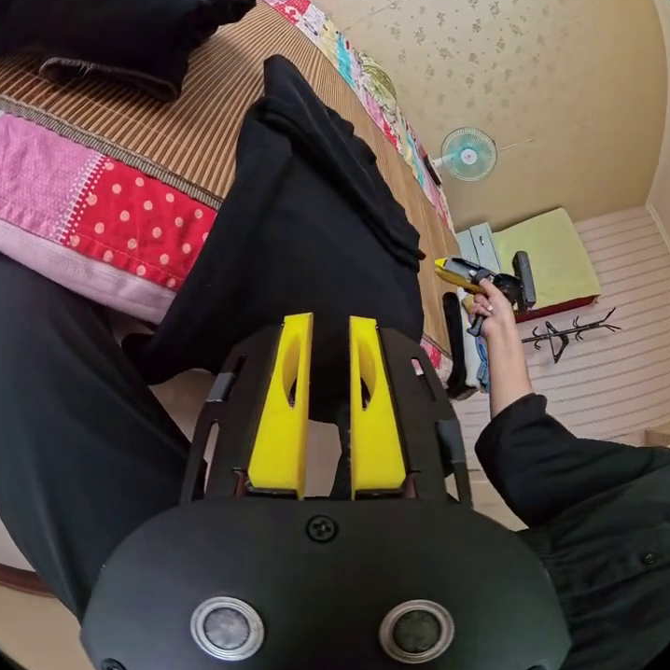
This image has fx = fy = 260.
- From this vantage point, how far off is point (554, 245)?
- 193 centimetres
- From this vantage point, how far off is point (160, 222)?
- 17 centimetres
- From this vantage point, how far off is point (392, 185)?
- 71 centimetres
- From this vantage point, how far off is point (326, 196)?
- 33 centimetres
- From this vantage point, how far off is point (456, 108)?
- 124 centimetres
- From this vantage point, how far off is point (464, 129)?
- 124 centimetres
